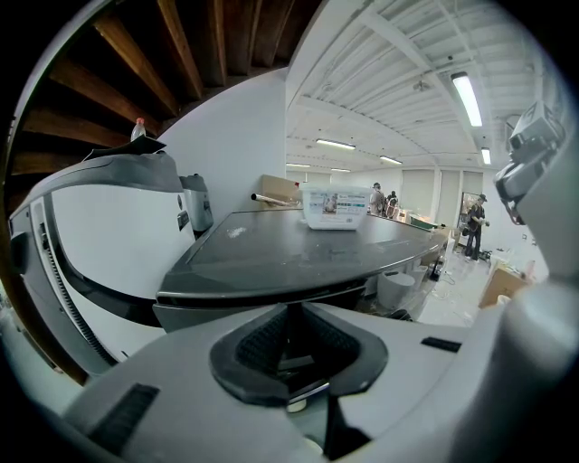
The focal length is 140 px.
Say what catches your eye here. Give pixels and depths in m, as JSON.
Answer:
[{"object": "detergent drawer", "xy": [176, 315], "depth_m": 0.108}]

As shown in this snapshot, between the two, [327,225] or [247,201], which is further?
[247,201]

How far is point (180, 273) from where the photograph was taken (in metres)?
0.124

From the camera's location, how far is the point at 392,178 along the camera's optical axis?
4.233m

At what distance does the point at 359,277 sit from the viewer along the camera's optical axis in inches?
5.17

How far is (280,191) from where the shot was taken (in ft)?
4.559

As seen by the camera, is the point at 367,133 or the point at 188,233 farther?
the point at 367,133

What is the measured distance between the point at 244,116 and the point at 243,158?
464 millimetres

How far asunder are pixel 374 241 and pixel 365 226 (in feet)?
0.428

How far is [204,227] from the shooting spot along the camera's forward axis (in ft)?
2.985

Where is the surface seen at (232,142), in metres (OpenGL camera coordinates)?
(-0.601, 0.934, -1.153)

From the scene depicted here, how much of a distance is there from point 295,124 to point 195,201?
9.734 ft

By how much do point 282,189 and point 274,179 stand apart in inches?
5.88

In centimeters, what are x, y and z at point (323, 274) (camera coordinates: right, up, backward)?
(3.2, -4.0, -13.4)

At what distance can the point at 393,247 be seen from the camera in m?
0.199

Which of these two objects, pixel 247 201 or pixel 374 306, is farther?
pixel 247 201

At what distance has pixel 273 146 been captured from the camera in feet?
4.372

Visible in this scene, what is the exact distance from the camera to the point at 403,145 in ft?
9.248
